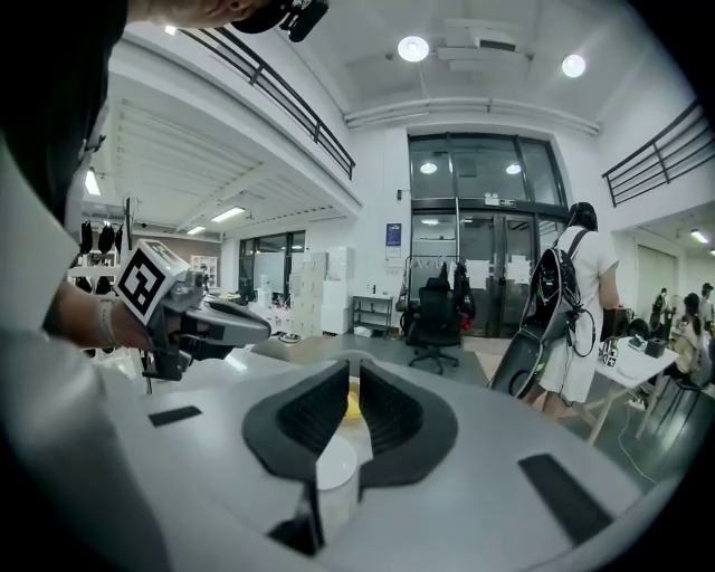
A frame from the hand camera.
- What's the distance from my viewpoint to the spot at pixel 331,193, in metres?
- 2.514 m
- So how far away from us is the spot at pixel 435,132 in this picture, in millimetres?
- 2986 mm
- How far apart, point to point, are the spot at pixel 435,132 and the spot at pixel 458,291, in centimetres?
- 368.4 cm
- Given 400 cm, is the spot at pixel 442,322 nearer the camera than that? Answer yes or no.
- yes
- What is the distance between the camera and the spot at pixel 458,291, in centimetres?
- 247.5 cm
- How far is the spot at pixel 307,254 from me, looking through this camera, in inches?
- 141.7 in
